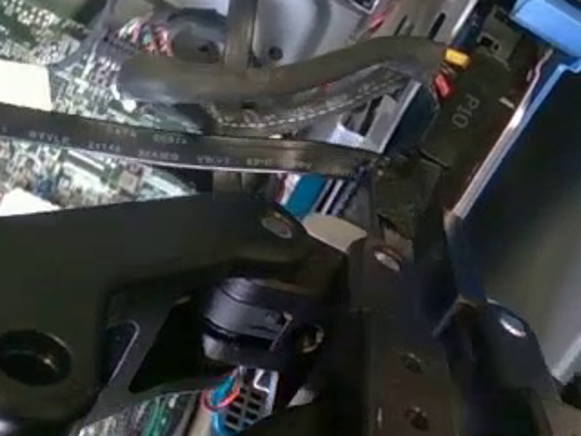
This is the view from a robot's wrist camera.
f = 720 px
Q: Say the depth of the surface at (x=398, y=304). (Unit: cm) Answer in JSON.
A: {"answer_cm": 10.4}
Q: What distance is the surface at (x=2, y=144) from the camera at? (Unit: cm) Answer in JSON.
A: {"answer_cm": 30.3}
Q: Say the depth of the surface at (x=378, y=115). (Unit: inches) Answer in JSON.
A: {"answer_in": 7.7}
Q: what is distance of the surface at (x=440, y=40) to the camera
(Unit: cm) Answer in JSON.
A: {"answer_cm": 14.3}
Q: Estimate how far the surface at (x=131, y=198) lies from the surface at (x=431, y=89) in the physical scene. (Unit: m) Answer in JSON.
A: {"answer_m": 0.186}
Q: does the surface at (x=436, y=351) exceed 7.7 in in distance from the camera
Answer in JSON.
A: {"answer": false}
